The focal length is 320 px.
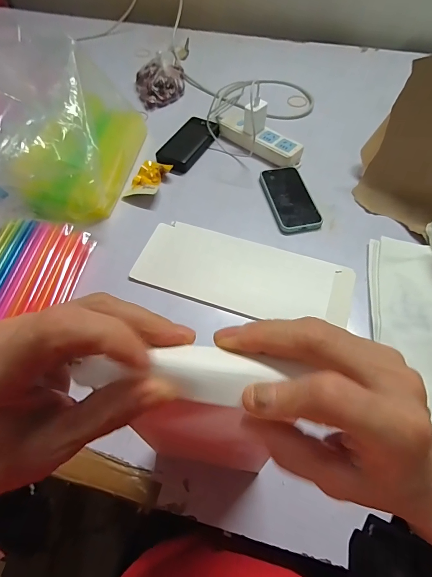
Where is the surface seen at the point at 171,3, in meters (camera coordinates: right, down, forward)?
(-0.149, -0.943, 1.074)

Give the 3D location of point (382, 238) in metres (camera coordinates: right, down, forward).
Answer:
(0.279, -0.083, 0.543)

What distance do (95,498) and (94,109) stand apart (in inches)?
41.79

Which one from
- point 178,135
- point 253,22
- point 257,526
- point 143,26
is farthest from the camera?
point 253,22

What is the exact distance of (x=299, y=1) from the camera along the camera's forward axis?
1.16m

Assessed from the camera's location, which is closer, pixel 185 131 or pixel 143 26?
pixel 185 131

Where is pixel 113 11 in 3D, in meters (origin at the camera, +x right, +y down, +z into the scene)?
(-0.422, -1.140, 1.336)

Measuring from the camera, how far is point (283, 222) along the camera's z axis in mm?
577

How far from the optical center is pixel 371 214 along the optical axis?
59.4 centimetres

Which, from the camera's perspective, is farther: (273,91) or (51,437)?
(273,91)

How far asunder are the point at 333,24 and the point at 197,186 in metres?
1.02

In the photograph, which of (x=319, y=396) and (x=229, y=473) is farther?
(x=229, y=473)

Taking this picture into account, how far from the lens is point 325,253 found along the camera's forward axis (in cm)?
55.5

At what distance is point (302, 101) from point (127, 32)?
0.67 metres

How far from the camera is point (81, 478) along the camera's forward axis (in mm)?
365

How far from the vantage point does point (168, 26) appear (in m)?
1.11

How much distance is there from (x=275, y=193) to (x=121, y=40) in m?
0.87

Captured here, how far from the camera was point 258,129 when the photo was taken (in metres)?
0.69

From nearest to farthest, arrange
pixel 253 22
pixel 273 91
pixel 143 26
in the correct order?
pixel 273 91 → pixel 143 26 → pixel 253 22

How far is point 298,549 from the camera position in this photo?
334 millimetres

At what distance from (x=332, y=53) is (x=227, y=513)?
1.13 m

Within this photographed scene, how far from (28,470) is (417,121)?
0.67m

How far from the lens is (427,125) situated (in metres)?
0.52
